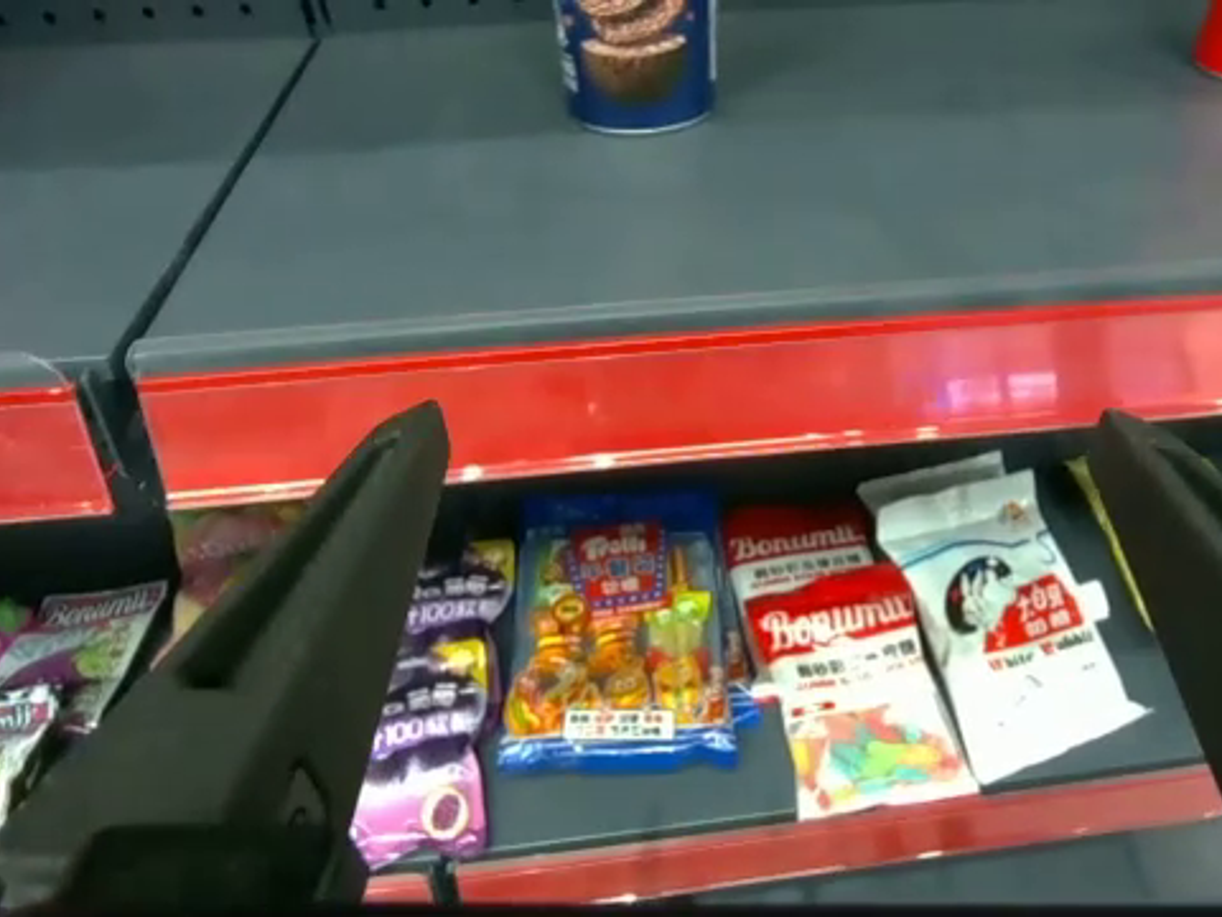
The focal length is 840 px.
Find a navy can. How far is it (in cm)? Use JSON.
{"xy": [637, 42], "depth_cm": 32.3}
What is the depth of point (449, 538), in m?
0.684
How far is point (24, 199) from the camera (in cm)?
32.0
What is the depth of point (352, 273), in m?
0.271
